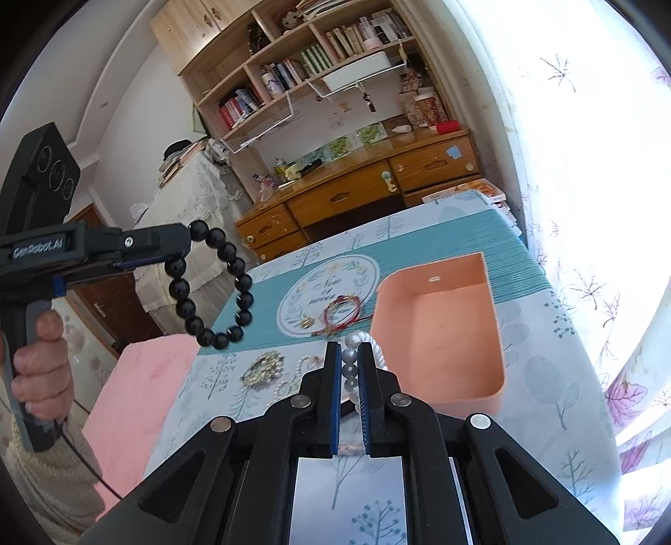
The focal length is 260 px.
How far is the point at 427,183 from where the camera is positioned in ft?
2.915

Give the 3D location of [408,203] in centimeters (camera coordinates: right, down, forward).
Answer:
(24.5, -33.8, 96.4)

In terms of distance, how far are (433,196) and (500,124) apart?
13.22 inches

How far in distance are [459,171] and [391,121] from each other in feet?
2.022

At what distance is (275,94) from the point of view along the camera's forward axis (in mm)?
977

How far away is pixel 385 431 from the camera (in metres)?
0.069

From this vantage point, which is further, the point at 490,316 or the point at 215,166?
the point at 215,166

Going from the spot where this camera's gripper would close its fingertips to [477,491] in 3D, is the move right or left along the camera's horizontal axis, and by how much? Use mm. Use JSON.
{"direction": "right", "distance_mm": 32}

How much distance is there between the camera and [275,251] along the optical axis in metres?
1.259

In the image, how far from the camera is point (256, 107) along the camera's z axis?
1.093 m

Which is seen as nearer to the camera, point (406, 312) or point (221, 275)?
point (406, 312)

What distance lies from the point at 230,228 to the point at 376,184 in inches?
33.32

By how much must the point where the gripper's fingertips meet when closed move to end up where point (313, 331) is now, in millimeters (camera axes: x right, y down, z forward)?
(-50, 27, 247)

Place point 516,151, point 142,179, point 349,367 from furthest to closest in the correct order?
1. point 142,179
2. point 516,151
3. point 349,367

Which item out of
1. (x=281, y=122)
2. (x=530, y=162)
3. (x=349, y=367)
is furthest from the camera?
(x=281, y=122)

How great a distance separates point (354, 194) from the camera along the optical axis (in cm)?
98.8

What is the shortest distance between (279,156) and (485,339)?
1.589 meters

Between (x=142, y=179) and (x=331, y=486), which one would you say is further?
(x=142, y=179)

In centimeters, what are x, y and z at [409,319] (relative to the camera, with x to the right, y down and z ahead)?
(7.5, 3.7, 30.2)

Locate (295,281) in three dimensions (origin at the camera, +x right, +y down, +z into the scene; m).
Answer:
(-0.105, -0.015, 0.526)

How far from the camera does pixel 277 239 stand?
1.210m

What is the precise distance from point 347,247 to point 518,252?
339 millimetres

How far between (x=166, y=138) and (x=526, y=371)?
215.8cm

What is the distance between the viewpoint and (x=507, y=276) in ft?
0.908

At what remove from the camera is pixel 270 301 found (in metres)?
0.516

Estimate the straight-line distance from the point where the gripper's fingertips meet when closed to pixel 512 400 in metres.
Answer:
0.160

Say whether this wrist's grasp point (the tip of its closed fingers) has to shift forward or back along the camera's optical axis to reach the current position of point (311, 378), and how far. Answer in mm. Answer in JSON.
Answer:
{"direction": "back", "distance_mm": 35}
